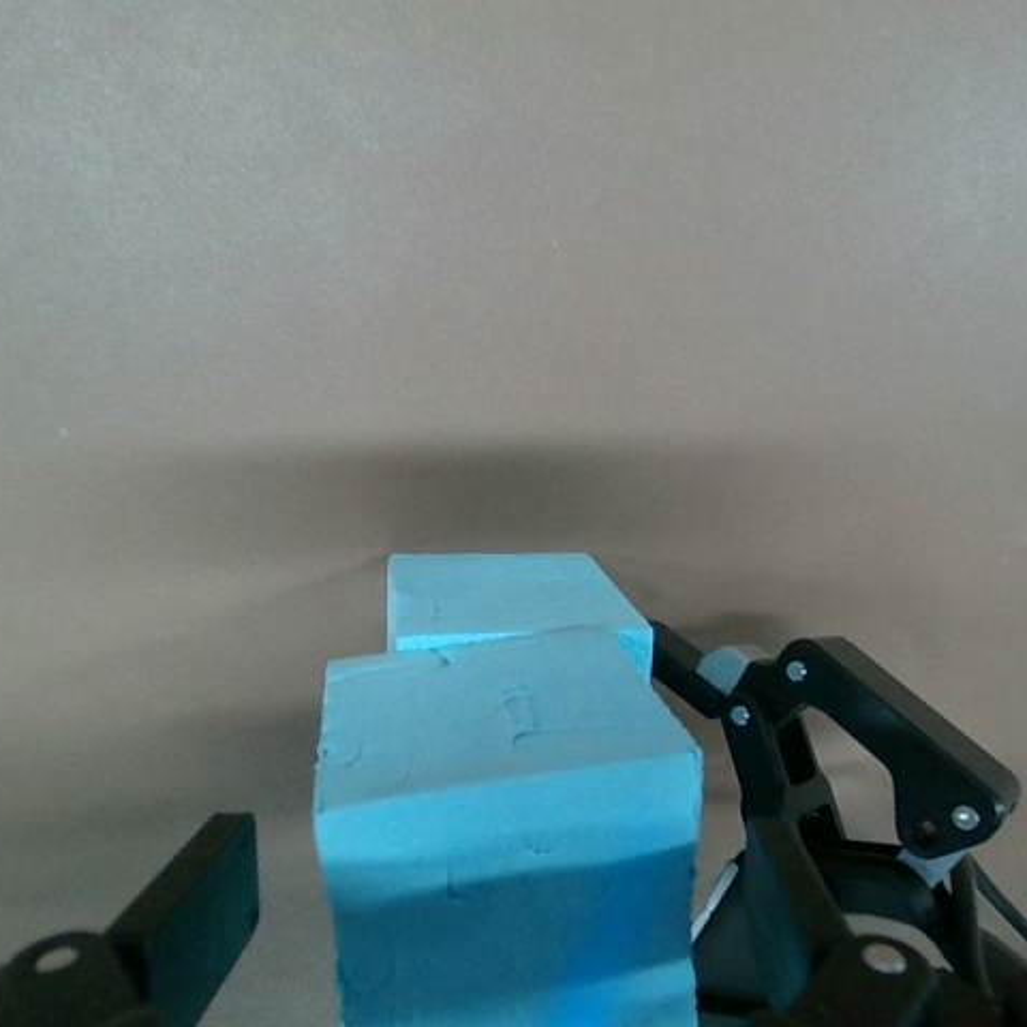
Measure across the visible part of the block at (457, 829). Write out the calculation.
Real size: about 6.2 cm
Edges: (315, 829), (698, 829)
Size in the image = 698 - 315 = 383 px
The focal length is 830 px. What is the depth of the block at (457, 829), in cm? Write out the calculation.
Depth = focal length * real size / size in the image = 830 * 6.2 / 383 = 13.4 cm
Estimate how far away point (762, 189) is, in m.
0.235
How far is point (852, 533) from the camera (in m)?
0.272
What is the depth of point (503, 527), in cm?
24.2
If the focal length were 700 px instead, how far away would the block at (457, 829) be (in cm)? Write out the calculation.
Depth = focal length * real size / size in the image = 700 * 6.2 / 383 = 11.3 cm
